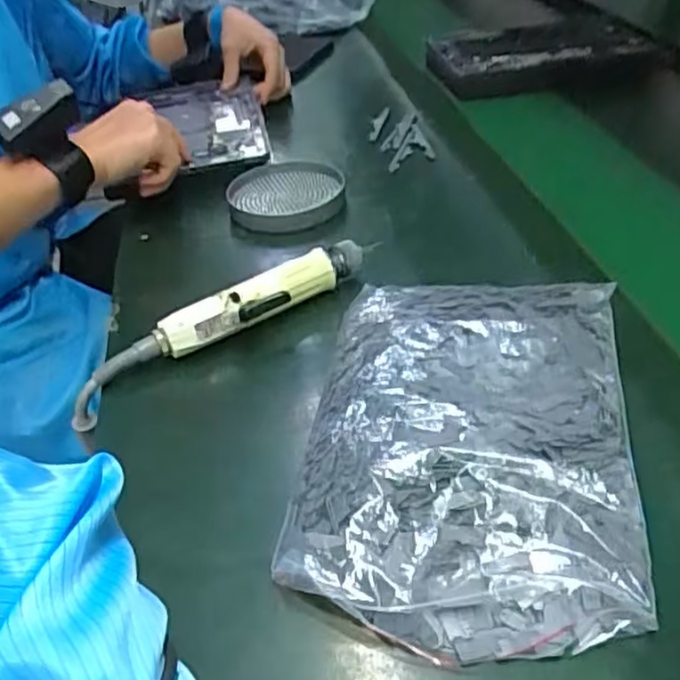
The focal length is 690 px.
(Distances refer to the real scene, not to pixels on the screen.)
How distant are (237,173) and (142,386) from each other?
1.054 feet

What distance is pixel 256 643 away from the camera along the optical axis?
0.33 m

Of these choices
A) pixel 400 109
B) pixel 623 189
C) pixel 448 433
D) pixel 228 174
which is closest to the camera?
pixel 448 433

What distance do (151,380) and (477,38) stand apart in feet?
2.64

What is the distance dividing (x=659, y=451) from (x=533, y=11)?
87.3 centimetres

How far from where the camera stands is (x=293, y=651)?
1.061ft

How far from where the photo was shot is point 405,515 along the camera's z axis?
1.175 feet

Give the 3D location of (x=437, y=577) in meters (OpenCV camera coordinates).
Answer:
(0.048, 0.117, 0.333)

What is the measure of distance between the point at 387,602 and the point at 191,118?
2.203 feet

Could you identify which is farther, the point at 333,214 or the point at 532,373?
the point at 333,214

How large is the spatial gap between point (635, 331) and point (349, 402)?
0.21 m

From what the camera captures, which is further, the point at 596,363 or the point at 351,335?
the point at 351,335

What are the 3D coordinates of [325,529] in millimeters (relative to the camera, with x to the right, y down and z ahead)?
(-8, 101, 358)

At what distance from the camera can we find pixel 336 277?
565mm

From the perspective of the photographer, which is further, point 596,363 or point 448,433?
point 596,363

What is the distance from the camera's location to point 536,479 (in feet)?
1.22

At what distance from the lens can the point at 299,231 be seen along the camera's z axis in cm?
65.4

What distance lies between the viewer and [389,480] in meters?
0.37

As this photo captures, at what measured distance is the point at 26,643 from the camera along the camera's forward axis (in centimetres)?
21.4

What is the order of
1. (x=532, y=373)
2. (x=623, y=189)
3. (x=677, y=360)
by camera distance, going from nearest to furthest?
(x=532, y=373) → (x=677, y=360) → (x=623, y=189)

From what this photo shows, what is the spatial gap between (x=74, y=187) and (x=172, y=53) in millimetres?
442

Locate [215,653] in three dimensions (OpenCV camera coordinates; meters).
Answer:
(-0.062, 0.156, 0.326)

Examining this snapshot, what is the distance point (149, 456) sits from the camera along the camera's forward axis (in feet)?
1.41
